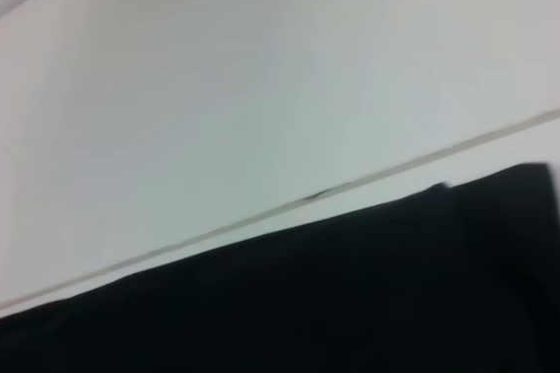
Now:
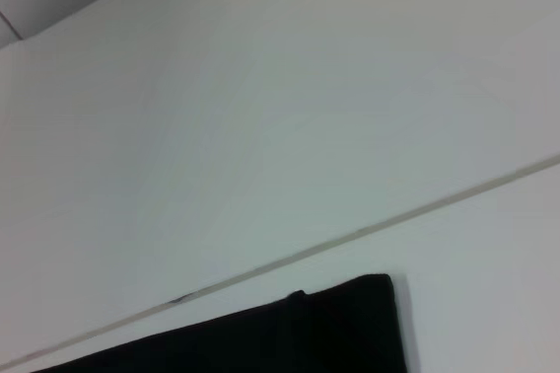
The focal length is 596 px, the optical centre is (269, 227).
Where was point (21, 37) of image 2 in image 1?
out of view
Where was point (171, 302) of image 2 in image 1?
[306, 199]
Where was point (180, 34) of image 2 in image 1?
out of view
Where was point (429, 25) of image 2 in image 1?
out of view
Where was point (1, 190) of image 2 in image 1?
[109, 94]
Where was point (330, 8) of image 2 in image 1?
out of view
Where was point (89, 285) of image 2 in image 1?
[212, 183]
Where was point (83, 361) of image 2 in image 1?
[213, 256]
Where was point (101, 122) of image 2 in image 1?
[210, 23]
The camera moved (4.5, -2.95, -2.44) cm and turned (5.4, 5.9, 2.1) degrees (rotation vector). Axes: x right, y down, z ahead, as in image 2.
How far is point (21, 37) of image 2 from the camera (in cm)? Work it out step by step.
Same point in image 1: out of view, so can't triangulate
Depth ≈ 88.8 cm
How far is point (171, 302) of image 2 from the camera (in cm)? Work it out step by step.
Same point in image 1: (306, 199)
Lens distortion: small
Corrected for the turn = (306, 199) rotated by (-5.4, -5.9, -2.1) degrees = (245, 255)
Disparity in x = 245 - 171 = 74 px
Pixels from centre = 245 - 269 = -24 px
Depth = (focal length × move right - pixels from centre × move ahead) / disparity = (596 × 4.5 - (-24) × (-2.44)) / 74 = (2682 - 58.56) / 74 = 2623.44 / 74 = 35.5 cm
